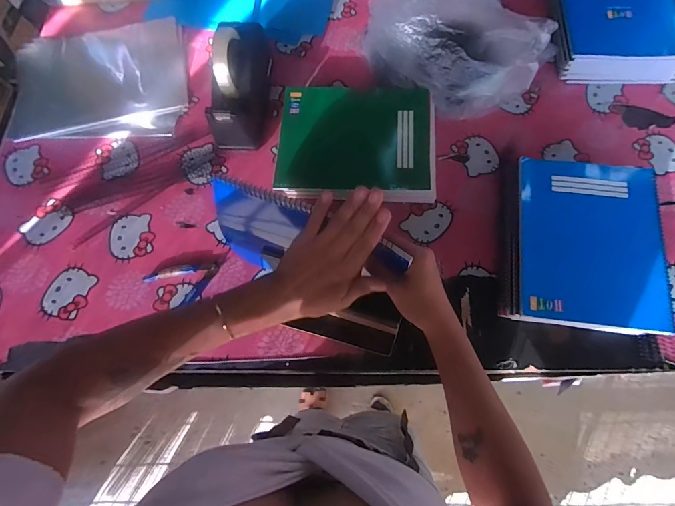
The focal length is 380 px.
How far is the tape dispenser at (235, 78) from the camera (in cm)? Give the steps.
Edges: (243, 22), (234, 149)
Actual size ≈ 21.6 cm
Apparent size = √((243 − 234)² + (149 − 22)²) = 127 px
Depth = focal length × actual size ÷ apparent size = 380 × 21.6 ÷ 127 = 64.6 cm
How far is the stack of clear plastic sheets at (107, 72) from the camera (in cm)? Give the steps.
Edges: (17, 82), (187, 76)
Actual size ≈ 32.4 cm
Apparent size = √((187 − 17)² + (82 − 76)²) = 170 px
Depth = focal length × actual size ÷ apparent size = 380 × 32.4 ÷ 170 = 72.4 cm
